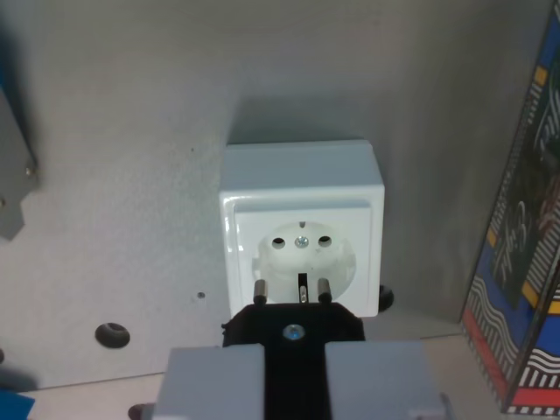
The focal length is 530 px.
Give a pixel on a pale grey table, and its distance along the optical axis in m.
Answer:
(131, 131), 0.228 m

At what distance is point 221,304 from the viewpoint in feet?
0.892

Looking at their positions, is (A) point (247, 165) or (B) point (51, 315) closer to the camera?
(A) point (247, 165)

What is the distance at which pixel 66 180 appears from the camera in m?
0.238

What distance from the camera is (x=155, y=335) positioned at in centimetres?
28.1

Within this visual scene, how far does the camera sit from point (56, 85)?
218 millimetres

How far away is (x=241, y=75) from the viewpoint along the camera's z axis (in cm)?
21.7

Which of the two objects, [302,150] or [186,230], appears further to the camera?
[186,230]

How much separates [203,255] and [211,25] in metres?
0.107

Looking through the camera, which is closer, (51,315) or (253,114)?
(253,114)

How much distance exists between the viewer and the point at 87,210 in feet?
0.804

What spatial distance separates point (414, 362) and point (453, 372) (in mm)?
217

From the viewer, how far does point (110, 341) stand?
0.282 m

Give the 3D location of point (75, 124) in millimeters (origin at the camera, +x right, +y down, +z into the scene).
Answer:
(-89, -38, 226)

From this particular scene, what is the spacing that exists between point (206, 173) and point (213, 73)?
0.045 meters

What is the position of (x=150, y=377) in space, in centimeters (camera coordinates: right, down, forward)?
(-7.4, 9.0, 29.4)

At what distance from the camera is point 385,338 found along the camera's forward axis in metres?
0.283

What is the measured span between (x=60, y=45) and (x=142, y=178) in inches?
2.47
